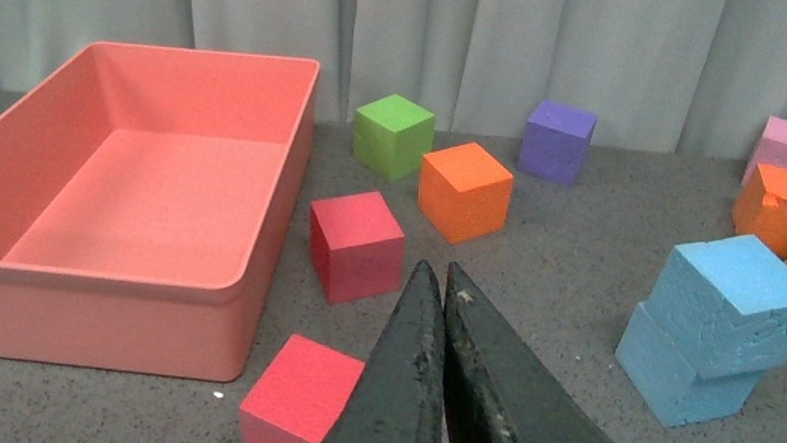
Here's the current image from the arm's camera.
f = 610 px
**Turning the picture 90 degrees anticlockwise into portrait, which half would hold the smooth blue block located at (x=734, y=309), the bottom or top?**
Top

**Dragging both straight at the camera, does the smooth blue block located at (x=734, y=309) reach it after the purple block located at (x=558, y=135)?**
No

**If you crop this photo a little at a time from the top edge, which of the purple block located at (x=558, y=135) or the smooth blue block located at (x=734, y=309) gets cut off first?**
The purple block

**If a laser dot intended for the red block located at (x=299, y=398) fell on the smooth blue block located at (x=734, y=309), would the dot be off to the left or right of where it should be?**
Right

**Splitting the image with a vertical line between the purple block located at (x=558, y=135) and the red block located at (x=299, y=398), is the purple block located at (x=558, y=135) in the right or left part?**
Right

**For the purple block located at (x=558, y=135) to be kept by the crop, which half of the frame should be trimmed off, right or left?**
Left

